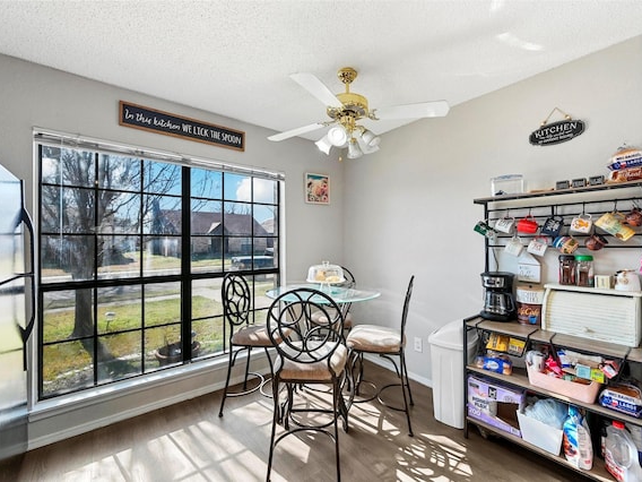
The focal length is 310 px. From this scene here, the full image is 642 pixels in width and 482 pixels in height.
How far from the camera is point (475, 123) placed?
2457mm

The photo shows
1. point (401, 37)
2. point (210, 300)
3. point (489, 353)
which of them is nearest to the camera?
point (401, 37)

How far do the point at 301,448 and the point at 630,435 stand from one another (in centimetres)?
181

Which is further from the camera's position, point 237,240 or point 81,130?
point 237,240

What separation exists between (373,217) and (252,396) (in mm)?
2104

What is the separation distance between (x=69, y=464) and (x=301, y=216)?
2550mm

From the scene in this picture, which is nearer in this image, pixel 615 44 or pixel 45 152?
pixel 615 44

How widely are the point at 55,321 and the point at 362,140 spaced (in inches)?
97.3

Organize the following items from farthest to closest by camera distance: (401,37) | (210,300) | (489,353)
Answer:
(210,300)
(489,353)
(401,37)

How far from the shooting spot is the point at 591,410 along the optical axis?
60.4 inches

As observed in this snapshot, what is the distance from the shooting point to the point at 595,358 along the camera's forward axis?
5.19 feet

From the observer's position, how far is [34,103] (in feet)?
6.93

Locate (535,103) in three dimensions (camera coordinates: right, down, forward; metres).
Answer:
(1.52, -0.97, 2.10)

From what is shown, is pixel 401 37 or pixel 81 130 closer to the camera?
pixel 401 37

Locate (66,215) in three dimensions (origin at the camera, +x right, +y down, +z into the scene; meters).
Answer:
(-1.81, -0.18, 2.31)

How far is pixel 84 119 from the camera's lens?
228 centimetres

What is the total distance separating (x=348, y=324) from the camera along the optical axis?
9.30 feet

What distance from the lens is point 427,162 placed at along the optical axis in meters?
2.83

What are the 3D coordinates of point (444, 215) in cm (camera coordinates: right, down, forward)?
(110, -23, 268)

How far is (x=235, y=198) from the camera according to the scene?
3122 mm

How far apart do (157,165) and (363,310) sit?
2505 millimetres

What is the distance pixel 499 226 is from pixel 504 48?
1137 millimetres

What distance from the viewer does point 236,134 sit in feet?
9.78
